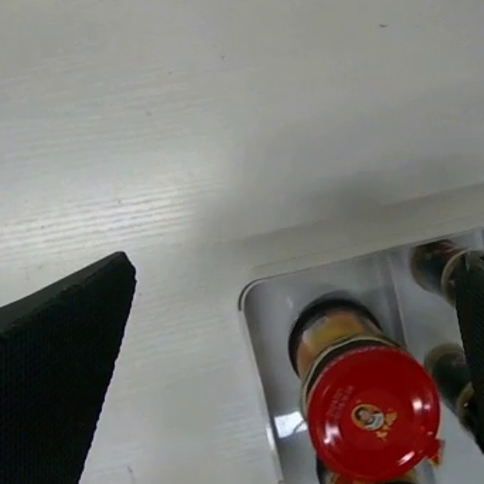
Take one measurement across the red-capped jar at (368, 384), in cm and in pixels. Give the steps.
Real span ≈ 6.2 cm
Endpoints: (302, 406), (422, 368)
Span in pixels = √((422 − 302)² + (406 − 368)²) = 126 px
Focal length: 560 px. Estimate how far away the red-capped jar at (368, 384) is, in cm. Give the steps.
Distance = focal length × real span ÷ span in pixels = 560 × 6.2 ÷ 126 = 27.6 cm
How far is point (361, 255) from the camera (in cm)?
37.9
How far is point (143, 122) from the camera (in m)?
0.383
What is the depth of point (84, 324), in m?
0.116
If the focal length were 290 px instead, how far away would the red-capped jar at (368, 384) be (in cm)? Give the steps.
Distance = focal length × real span ÷ span in pixels = 290 × 6.2 ÷ 126 = 14.3 cm
